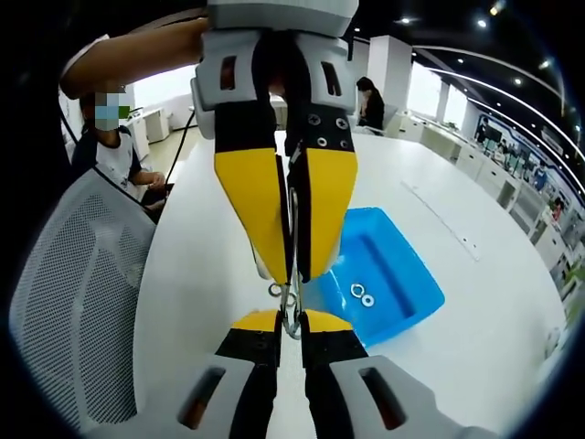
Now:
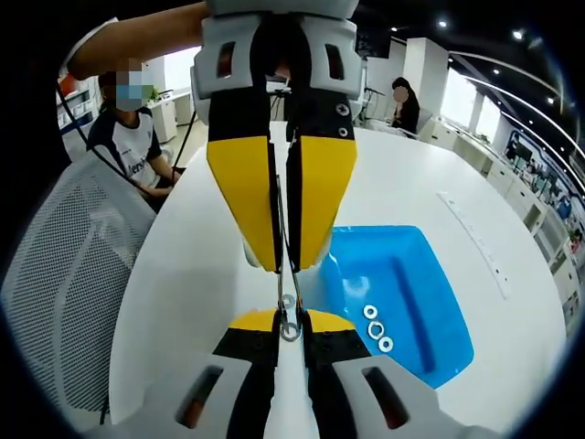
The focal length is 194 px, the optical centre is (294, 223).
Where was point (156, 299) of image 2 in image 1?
[171, 296]
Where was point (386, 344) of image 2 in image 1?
[368, 300]
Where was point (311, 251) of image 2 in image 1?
moved
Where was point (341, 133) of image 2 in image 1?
moved
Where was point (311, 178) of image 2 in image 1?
moved
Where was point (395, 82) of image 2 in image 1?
[359, 82]
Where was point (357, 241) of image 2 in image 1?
hidden
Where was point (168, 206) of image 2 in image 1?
[166, 218]
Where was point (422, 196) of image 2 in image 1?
[387, 186]
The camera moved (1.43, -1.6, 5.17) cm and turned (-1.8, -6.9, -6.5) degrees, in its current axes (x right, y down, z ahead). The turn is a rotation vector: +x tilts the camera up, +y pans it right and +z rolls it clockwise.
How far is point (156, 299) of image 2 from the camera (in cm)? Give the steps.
Same point in image 1: (171, 296)
Lens distortion: too large to triangulate
Depth ≈ 16.0 cm
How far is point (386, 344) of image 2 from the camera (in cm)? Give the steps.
Same point in image 1: (368, 300)
Lens distortion: too large to triangulate
Depth ≈ 14.4 cm
